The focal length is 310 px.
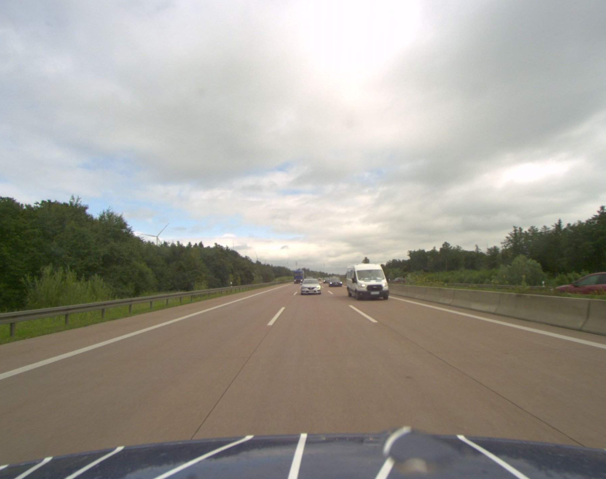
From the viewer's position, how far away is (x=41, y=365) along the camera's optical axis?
6106mm

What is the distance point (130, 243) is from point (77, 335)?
44.2 meters

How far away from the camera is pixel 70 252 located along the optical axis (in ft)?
122

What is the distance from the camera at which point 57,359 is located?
6.54 meters

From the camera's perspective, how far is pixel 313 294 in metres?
27.0

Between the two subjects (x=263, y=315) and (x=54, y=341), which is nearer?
(x=54, y=341)

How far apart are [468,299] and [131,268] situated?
53.4 meters

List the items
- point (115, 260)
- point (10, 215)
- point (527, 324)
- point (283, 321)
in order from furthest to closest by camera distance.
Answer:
point (115, 260) > point (10, 215) > point (283, 321) > point (527, 324)

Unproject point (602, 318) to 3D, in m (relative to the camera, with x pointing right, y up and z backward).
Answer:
(7.08, -1.87, -6.99)

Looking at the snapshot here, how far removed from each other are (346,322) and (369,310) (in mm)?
3483

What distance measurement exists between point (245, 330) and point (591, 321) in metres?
9.34

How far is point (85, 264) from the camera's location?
37.8m

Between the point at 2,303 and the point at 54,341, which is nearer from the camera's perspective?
the point at 54,341

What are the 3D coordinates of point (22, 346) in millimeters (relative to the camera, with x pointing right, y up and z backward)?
(-7756, -2955, -8160)

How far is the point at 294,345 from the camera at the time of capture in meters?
7.26

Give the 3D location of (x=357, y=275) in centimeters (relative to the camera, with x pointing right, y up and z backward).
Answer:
(443, -297, -2457)

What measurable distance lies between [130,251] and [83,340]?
4214 cm

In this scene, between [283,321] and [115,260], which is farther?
[115,260]

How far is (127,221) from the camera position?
1986 inches

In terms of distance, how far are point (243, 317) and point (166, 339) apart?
14.9 feet

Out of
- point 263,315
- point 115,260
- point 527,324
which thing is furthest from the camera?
point 115,260

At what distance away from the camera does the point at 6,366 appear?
6.13 m

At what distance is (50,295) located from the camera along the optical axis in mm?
19777
